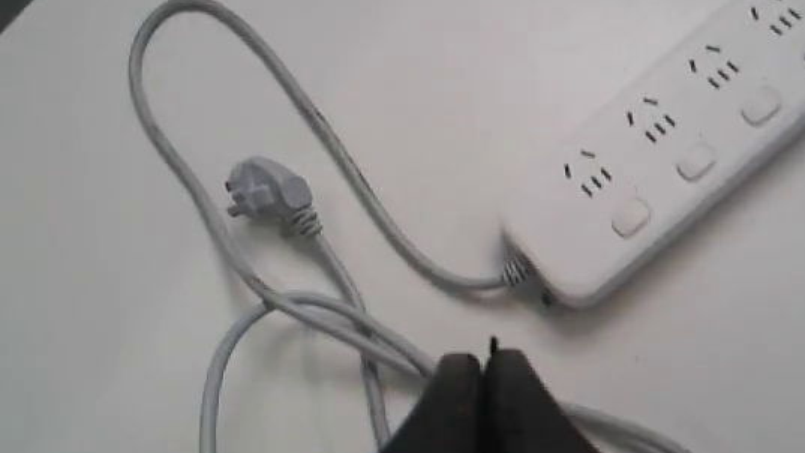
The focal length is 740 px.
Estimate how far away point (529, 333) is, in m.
0.379
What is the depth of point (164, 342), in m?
0.419
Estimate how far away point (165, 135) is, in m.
0.466
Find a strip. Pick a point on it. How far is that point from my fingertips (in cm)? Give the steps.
Where the fingertips would meet: at (487, 435), depth: about 12.0 cm
Strip: at (720, 107), depth: about 36.8 cm
Forward = object depth - fingertip depth = 36.8 - 12.0 = 24.8 cm
Right of the fingertips: about 11.9 cm
Down from the fingertips: about -9.7 cm
Straight-line distance = sqrt(forward^2 + right^2 + down^2) = sqrt(24.8^2 + 11.9^2 + (-9.7)^2) = 29.2 cm
